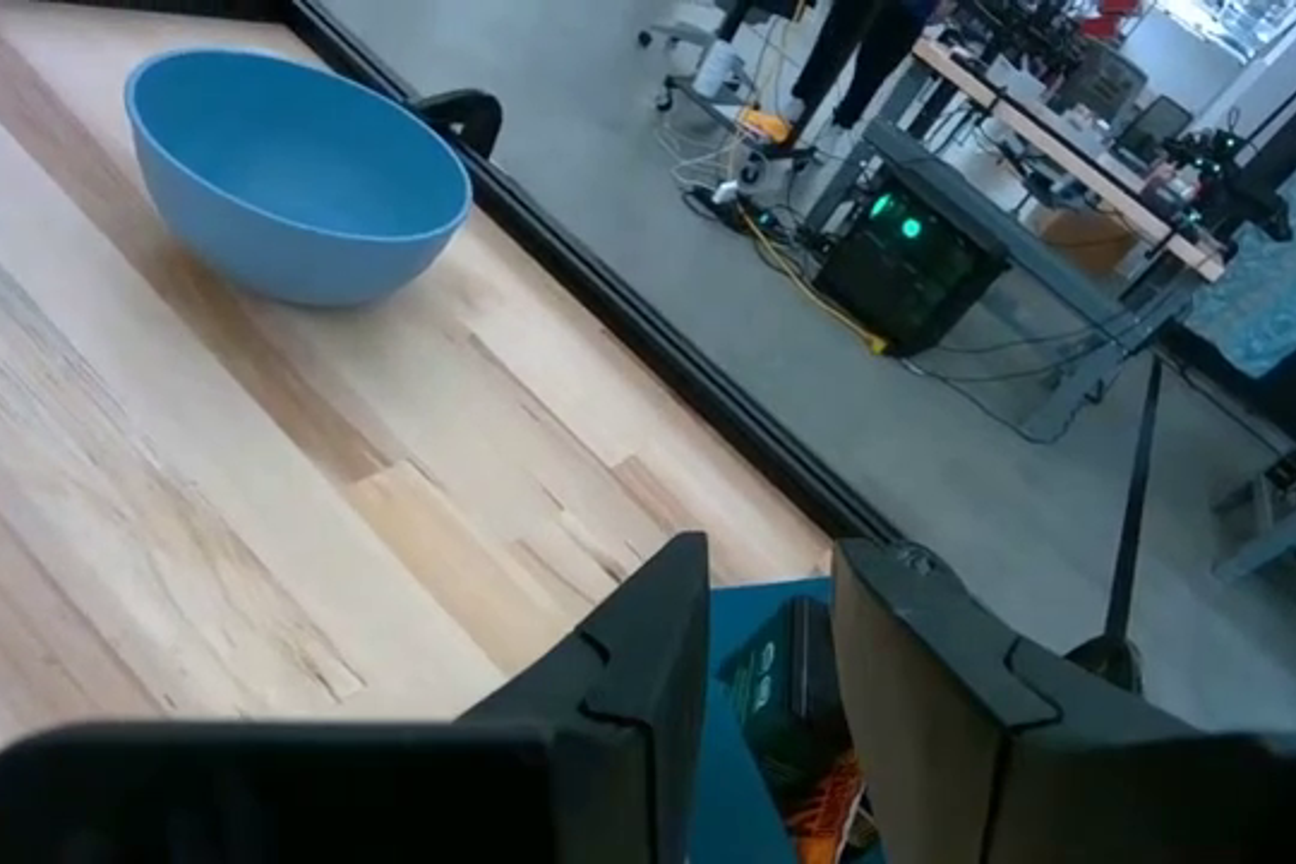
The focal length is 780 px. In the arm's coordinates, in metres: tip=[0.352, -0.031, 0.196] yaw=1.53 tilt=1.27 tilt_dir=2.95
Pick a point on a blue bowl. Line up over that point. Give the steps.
Blue bowl: pixel (308, 188)
Going straight down, the gripper lands: below the image
Error right in the image ~ -0.169 m
Error up in the image ~ 0.352 m
Image right, in the arm's axes = (cos(yaw), sin(yaw)) = (cos(1.53), sin(1.53)) = (0.041, 0.999)
Image up, in the arm's axes = (-sin(yaw), cos(yaw)) = (-0.999, 0.041)
Move = error right * image right + error up * image up = -0.169 * (0.041, 0.999) + 0.352 * (-0.999, 0.041) = (-0.359, -0.154) m
New position = tip + move = (0.352, -0.031) + (-0.359, -0.154) = (-0.007, -0.185) m
Length of the move = sqrt((-0.359)**2 + (-0.154)**2) = 0.391 m
Lined up before the move (within 0.02 m)? 0.391 >= 0.02, so no
